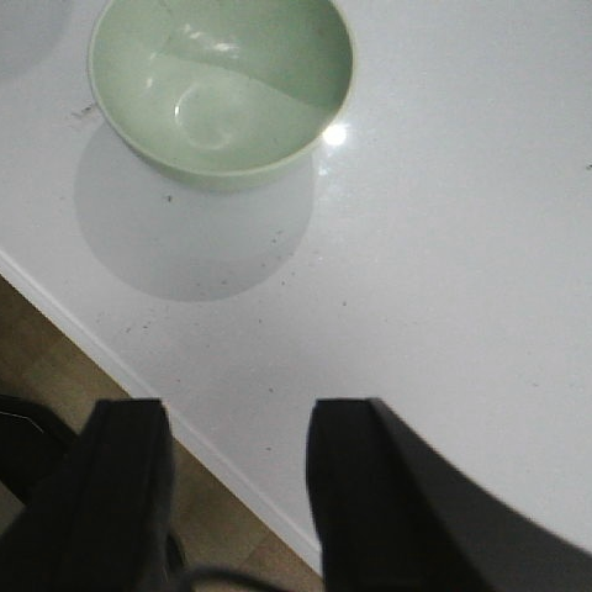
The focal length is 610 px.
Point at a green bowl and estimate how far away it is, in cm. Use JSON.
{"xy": [222, 91], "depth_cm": 35.3}
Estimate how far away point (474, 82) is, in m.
0.38
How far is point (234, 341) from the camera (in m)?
0.32
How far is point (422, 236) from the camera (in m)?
0.34
